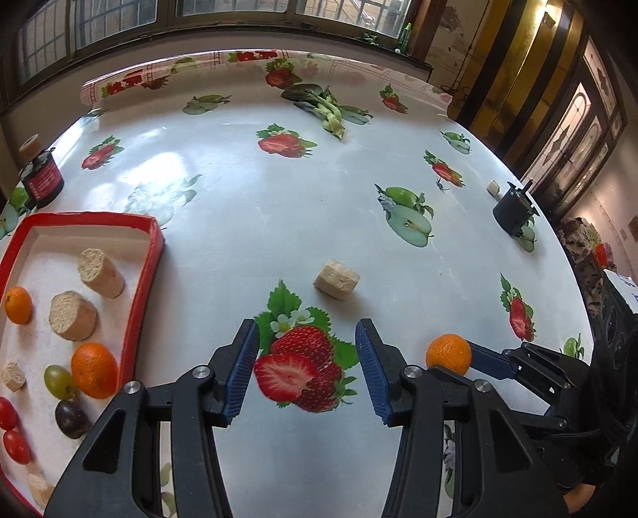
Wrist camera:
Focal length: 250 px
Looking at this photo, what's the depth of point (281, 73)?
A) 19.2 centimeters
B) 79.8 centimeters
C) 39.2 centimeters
C)
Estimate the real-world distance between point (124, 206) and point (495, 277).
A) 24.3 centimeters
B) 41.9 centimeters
B)
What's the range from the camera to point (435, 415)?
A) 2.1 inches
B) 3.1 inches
A)
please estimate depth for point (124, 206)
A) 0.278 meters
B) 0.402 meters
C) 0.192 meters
C)
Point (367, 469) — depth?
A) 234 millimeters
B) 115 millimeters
B)
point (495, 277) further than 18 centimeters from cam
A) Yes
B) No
A)
